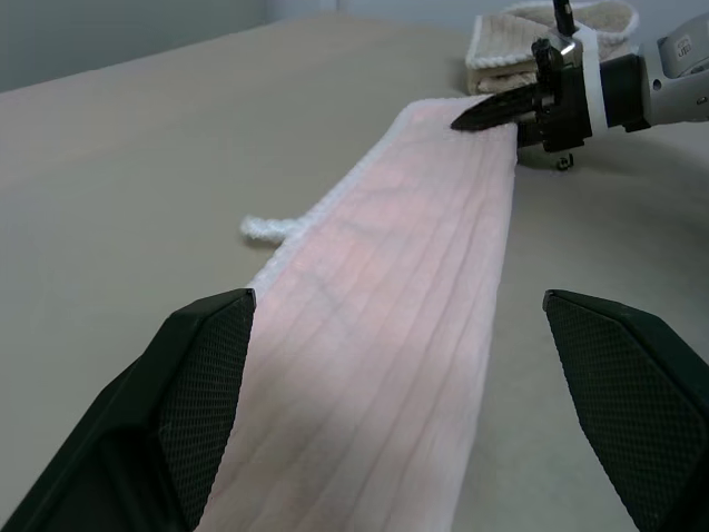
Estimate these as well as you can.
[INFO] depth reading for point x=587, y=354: 3.4 in
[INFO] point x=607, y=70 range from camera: 11.8 in
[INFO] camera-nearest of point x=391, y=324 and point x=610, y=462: Point x=610, y=462
